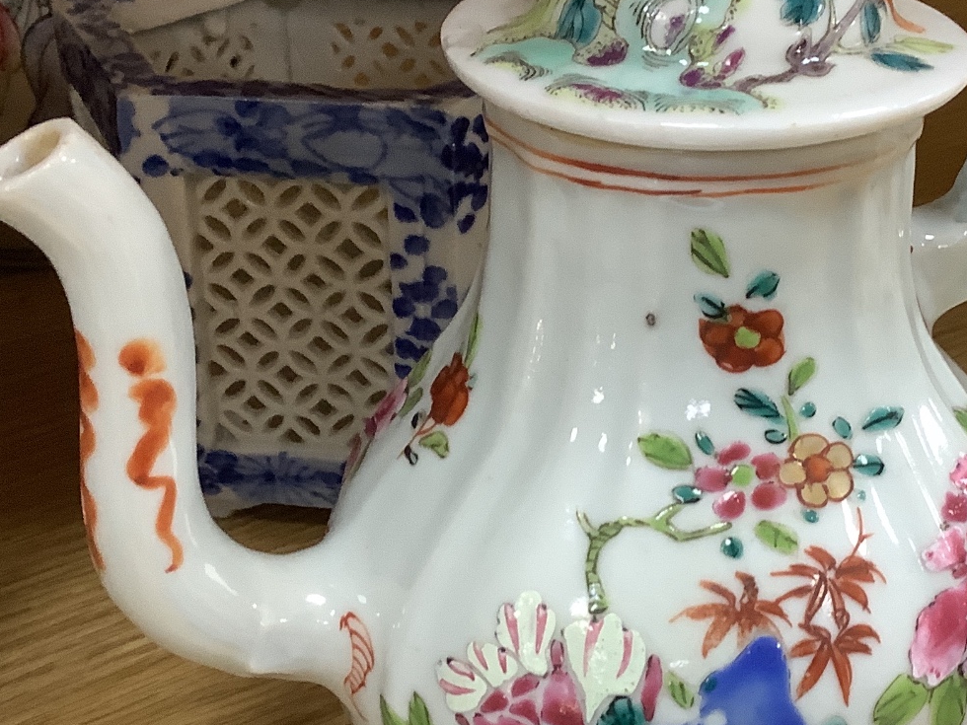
What's the camera's distance to the pierced blue and white vase seen at (296, 182)? (Unit: cm) Number only.
Answer: 44.8
For this image, determine the depth of the teapot lid seen at (714, 3). (Unit: cm) Number only.
Answer: 34.5
